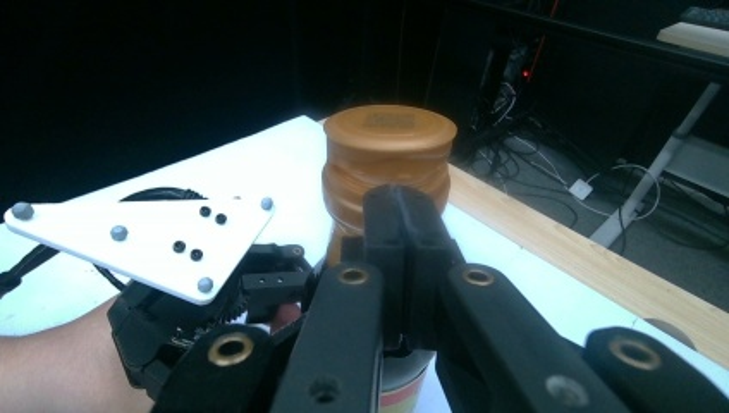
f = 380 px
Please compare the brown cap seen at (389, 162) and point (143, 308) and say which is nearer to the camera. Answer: the brown cap seen at (389, 162)
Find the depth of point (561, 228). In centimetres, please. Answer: 46.8 cm
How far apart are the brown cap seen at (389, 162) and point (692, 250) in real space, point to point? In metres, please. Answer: 1.790 m
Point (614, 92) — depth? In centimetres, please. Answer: 142.2 cm
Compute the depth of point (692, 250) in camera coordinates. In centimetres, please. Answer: 139.3 cm
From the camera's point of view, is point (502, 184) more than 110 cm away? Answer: yes
